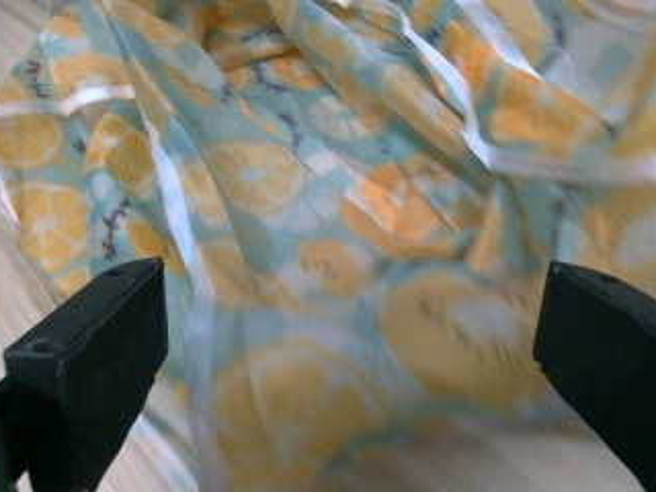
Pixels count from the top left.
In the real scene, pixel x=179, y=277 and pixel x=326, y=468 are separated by 0.09 metres, point to point.
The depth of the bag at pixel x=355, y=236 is 0.20 metres.
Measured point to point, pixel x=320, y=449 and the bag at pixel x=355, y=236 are 0.09 metres apart.
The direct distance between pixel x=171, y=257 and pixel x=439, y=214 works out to 0.12 metres.
